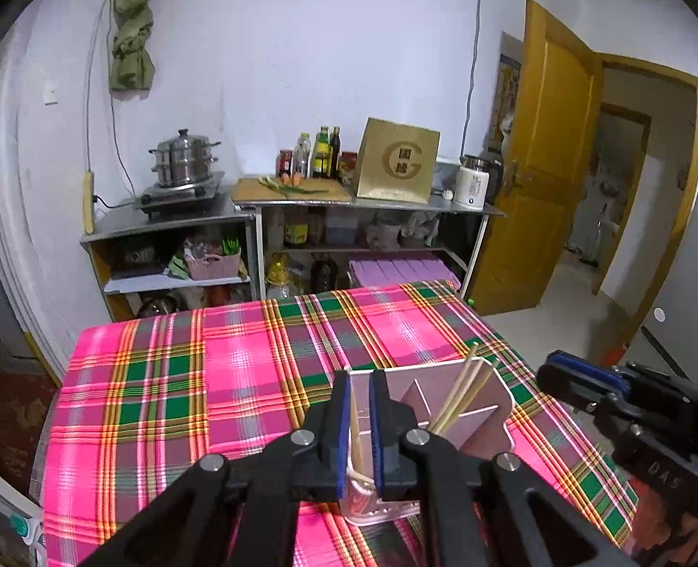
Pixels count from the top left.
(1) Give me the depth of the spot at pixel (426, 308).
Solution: Roughly 0.564 m.
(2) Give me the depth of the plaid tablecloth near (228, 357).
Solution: Roughly 0.405 m.
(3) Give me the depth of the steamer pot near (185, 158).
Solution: Roughly 0.932 m.
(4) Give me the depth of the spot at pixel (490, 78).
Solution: Roughly 1.288 m.
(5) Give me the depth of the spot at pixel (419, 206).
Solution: Roughly 1.146 m.
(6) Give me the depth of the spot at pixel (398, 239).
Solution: Roughly 1.575 m.
